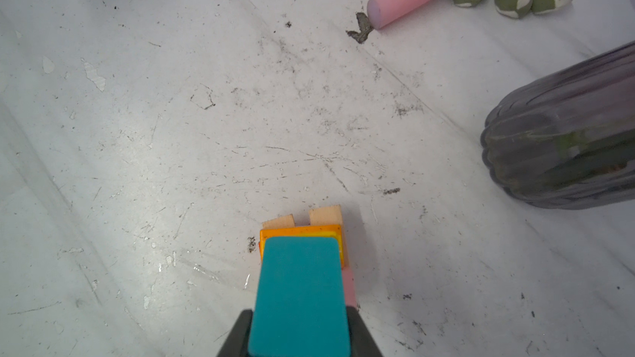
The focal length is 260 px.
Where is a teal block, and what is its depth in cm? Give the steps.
Pixel: (300, 332)
Edge pixels: (252, 321), (347, 322)
Apparent span = sqrt((347 - 252)**2 + (322 - 321)**2) = 95 px
Actual span ~ 2.9 cm
Depth = focal length * actual span / apparent span = 260 * 2.9 / 95 = 7.9 cm
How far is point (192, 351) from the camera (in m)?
0.209
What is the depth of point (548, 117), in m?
0.182
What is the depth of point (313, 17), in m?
0.256
